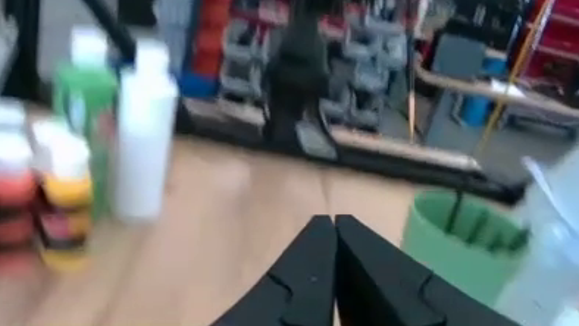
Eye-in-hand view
<question>What's the camera's distance to the spot at pixel column 109, row 240?</question>
<answer>16.6 inches</answer>
<question>How much farther than the spot at pixel column 165, row 226 is the spot at pixel column 347, row 34 from the camera?</question>
<answer>66.4 inches</answer>
<question>What's the depth of the spot at pixel column 131, row 9 in this frame?</question>
<answer>136.9 inches</answer>
<question>If I'm looking through this camera, how far away is the spot at pixel column 130, row 104?</question>
<answer>16.0 inches</answer>
